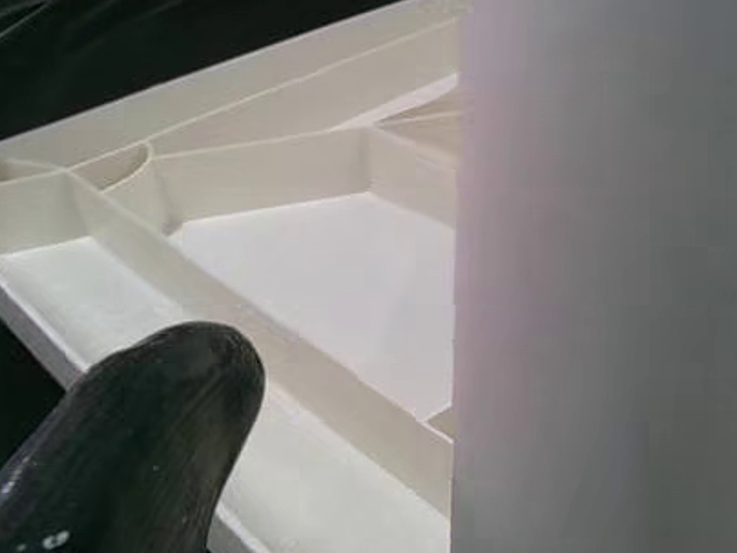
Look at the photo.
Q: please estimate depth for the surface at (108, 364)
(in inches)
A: 3.1 in
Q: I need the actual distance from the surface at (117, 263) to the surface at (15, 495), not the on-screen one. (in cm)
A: 19.7 cm
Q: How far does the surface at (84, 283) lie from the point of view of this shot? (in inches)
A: 9.5 in
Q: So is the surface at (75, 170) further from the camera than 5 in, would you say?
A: Yes
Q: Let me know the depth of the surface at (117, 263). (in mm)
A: 251 mm
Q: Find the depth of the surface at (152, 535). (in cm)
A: 6.9 cm
